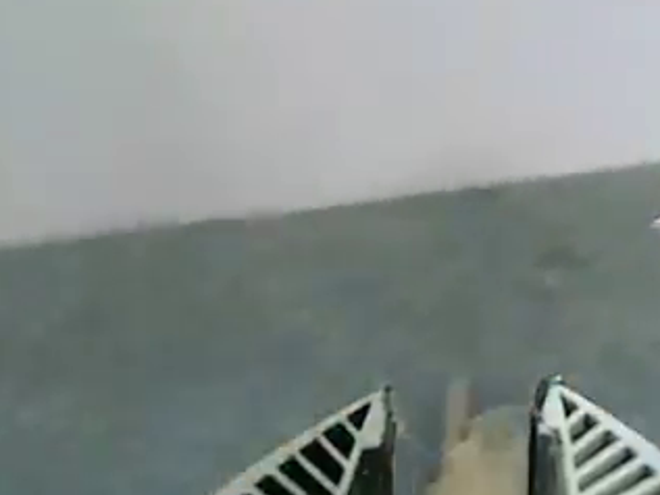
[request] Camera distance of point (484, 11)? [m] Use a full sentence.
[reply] From the lens, point (484, 11) is about 0.482 metres away.
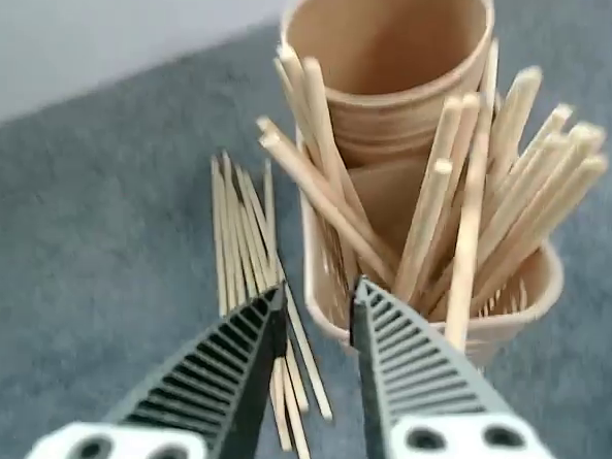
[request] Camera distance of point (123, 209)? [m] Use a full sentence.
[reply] From the lens, point (123, 209) is about 0.372 metres away.
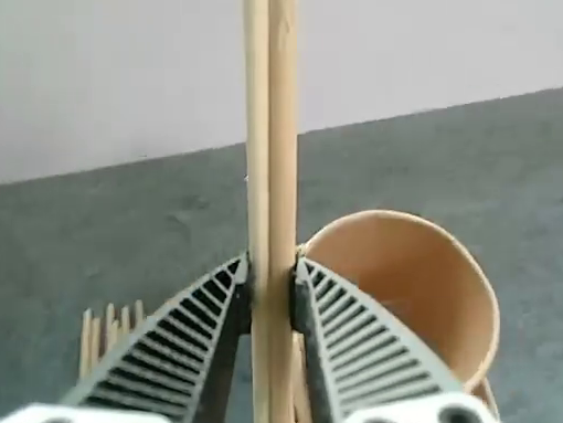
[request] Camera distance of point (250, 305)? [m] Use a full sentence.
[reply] From the lens, point (250, 305) is about 0.131 metres away.
